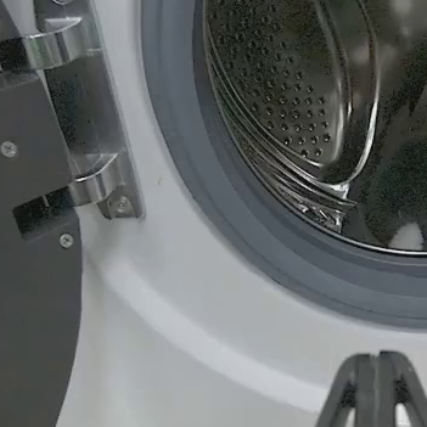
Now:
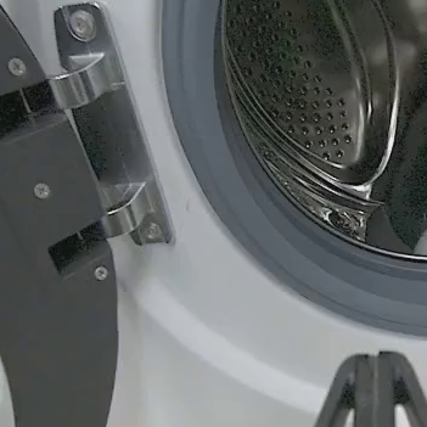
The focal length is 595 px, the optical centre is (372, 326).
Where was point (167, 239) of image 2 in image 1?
[137, 214]
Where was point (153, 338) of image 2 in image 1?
[118, 316]
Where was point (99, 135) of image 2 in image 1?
[71, 100]
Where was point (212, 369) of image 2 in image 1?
[177, 351]
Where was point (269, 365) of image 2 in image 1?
[236, 350]
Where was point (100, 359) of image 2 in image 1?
[61, 330]
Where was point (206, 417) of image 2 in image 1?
[169, 402]
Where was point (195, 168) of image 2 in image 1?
[169, 142]
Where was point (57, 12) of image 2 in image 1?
out of view
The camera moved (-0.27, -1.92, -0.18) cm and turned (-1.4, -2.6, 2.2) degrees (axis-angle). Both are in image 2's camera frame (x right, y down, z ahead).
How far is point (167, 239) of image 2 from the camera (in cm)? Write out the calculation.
In image 1: (137, 214)
Lens distortion: small
With the camera's turn undone = (137, 214) rotated by (1.4, 2.6, -2.2) degrees = (162, 209)
Parallax in y = 209 − 239 = -30 px
Pixels from centre = 209 − 326 = -117 px
Depth = (focal length × move down − pixels from centre × move ahead) ÷ parallax = (595 × (-1.92) − (-117) × (-0.18)) ÷ (-30) = (-1142.4 − 21.06) ÷ (-30) = -1163.46 ÷ (-30) = 38.8 cm
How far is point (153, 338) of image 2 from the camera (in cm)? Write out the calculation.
In image 1: (118, 316)
Lens distortion: small
With the camera's turn undone = (118, 316) rotated by (1.4, 2.6, -2.2) degrees = (149, 311)
Parallax in y = 311 − 338 = -27 px
Pixels from centre = 311 − 326 = -15 px
Depth = (focal length × move down − pixels from centre × move ahead) ÷ parallax = (595 × (-1.92) − (-15) × (-0.18)) ÷ (-27) = (-1142.4 − 2.7) ÷ (-27) = -1145.1 ÷ (-27) = 42.4 cm
